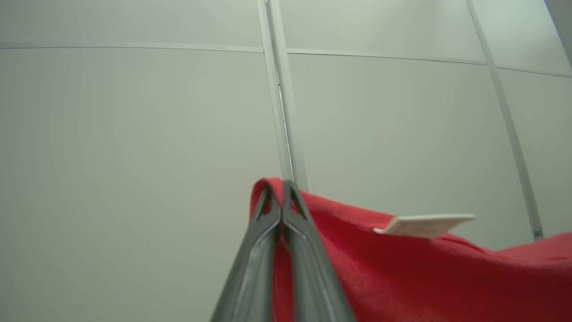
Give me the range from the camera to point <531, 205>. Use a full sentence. From the viewpoint of this photo, point <531, 205> is 34.5 in away.
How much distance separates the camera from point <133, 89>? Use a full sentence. The distance between the lens and point <133, 89> is 22.2 in.
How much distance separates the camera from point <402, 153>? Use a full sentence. The camera's distance to point <402, 153> comes out to 29.7 in.
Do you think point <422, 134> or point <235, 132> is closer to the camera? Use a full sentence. Out of point <422, 134> and point <235, 132>, closest to the camera is point <235, 132>.
